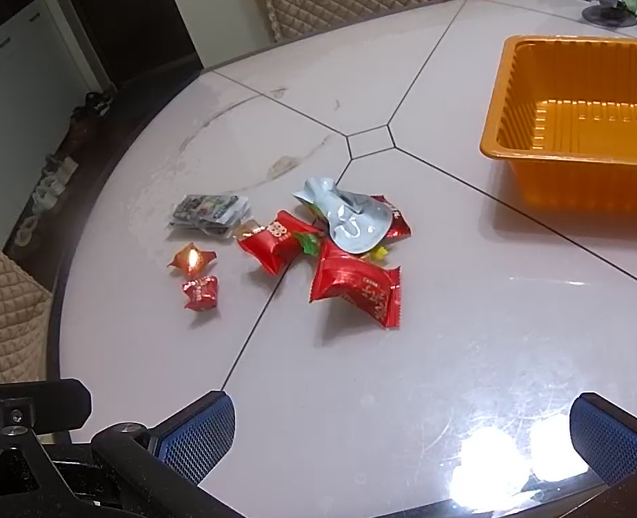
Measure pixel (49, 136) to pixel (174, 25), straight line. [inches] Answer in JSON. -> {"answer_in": 39.4}
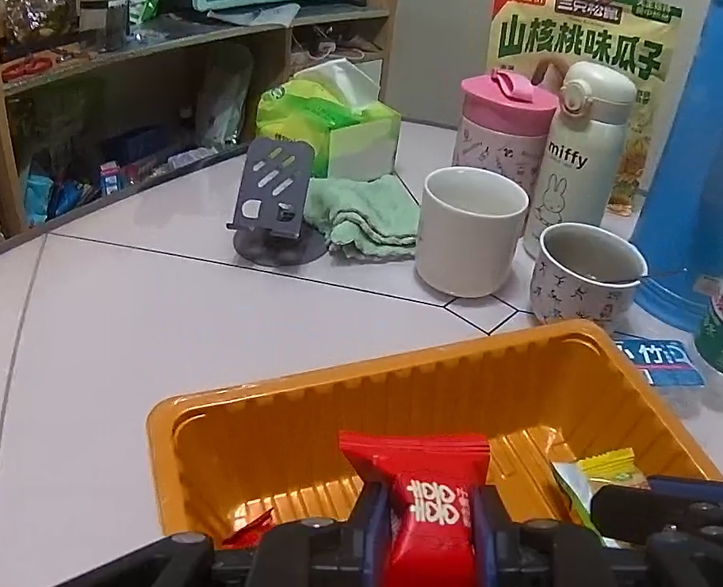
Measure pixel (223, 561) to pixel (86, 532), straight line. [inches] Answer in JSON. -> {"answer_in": 9.9}
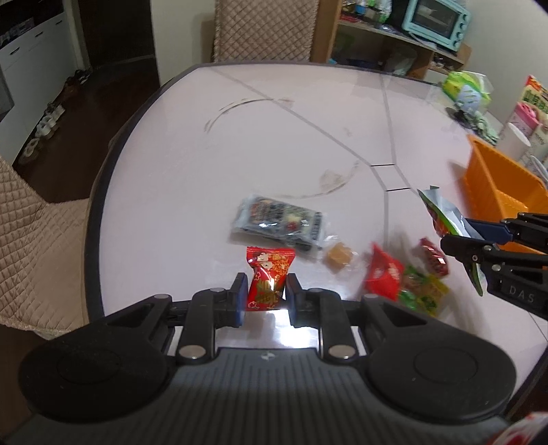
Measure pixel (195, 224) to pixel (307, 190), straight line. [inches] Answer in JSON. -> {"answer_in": 5.1}
